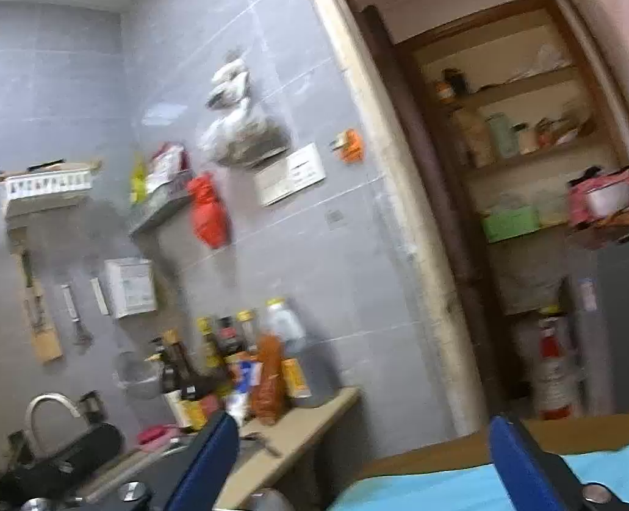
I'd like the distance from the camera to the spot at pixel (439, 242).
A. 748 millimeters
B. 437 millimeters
A
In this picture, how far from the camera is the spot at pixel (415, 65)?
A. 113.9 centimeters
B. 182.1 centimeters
B
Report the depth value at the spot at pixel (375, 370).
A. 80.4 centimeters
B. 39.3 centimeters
A
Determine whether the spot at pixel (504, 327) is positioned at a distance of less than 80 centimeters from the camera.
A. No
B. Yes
A
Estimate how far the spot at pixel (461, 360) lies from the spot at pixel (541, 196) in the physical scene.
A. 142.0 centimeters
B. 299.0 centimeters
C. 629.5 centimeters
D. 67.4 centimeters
A
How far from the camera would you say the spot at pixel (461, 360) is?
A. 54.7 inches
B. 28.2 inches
B
